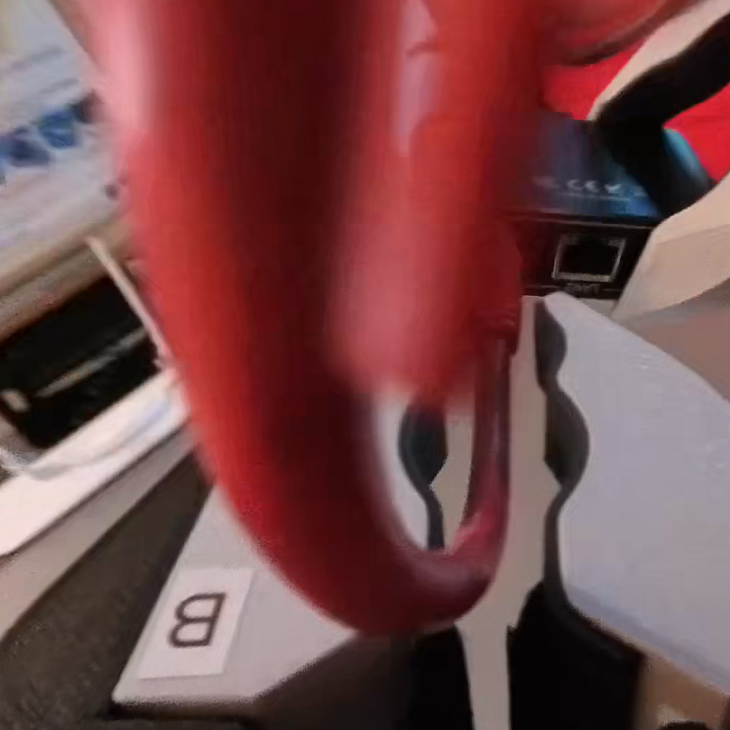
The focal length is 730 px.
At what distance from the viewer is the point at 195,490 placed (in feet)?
0.30

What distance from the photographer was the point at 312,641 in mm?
70

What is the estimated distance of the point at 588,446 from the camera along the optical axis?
8.8cm

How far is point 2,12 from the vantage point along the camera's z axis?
577 mm

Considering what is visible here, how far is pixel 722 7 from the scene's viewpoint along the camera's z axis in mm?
160
